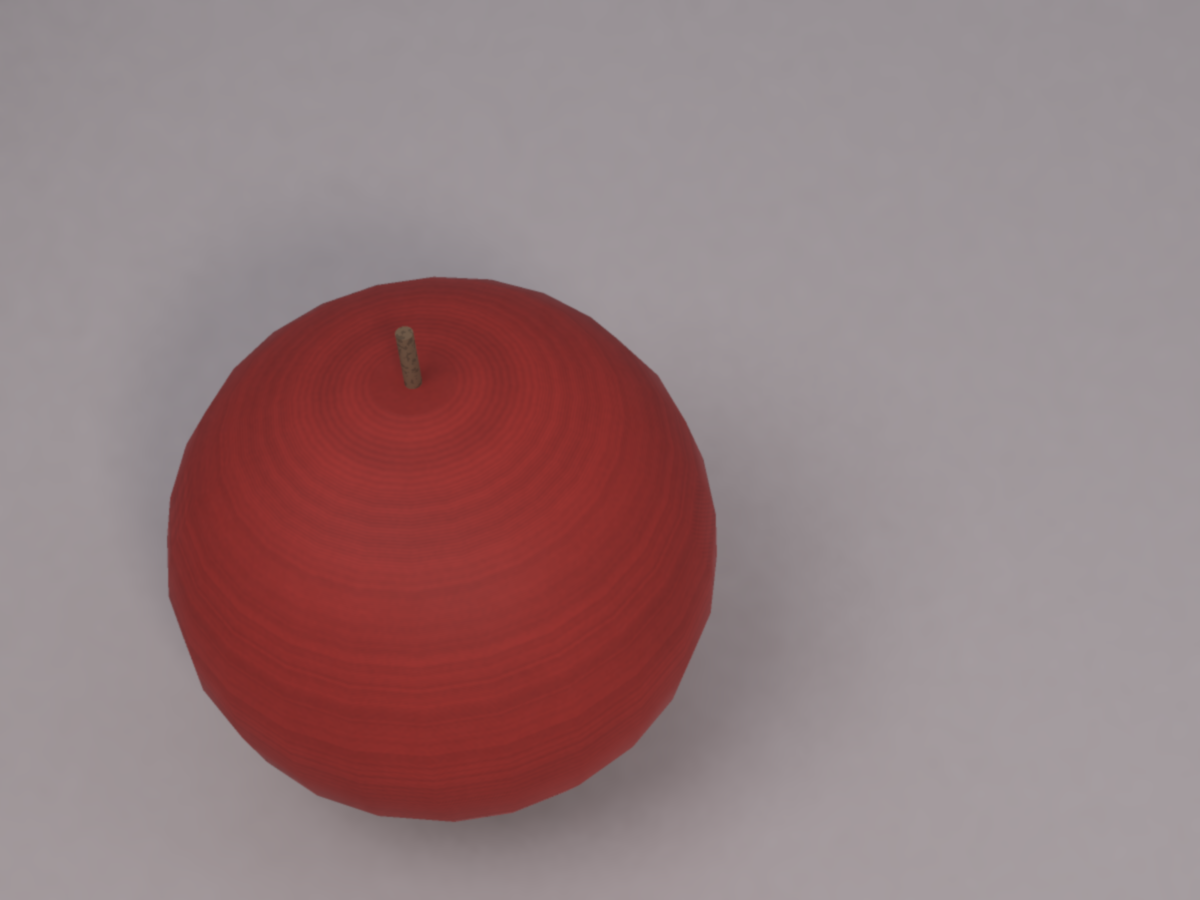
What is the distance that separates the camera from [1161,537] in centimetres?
38.3

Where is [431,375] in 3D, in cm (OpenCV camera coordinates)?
(-2.4, -1.0, 31.3)

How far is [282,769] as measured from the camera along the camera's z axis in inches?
13.07

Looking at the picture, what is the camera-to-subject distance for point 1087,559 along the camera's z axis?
38.1cm

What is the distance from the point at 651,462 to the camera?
1.045 feet

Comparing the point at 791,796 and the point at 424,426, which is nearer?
the point at 424,426

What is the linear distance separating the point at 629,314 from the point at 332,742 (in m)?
0.135

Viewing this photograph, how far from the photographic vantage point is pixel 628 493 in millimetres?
313

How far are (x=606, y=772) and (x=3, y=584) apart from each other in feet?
0.371

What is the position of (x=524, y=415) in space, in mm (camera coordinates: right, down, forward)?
(-10, -5, 310)

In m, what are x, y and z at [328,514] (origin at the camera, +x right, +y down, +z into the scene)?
(-0.037, 0.009, 0.305)

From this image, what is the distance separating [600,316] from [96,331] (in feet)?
0.316

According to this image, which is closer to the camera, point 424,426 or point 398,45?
point 424,426

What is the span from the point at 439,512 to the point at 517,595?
15mm

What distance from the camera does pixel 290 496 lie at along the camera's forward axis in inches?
12.11

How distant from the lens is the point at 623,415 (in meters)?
0.319

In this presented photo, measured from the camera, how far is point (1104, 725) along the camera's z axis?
0.360 meters

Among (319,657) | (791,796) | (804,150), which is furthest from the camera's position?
(804,150)

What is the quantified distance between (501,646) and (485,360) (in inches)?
1.61

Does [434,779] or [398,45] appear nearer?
[434,779]

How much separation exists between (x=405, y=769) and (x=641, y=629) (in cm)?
3.8

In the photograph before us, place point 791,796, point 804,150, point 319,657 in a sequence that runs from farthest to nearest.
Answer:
1. point 804,150
2. point 791,796
3. point 319,657

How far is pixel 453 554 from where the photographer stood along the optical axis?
0.302 metres
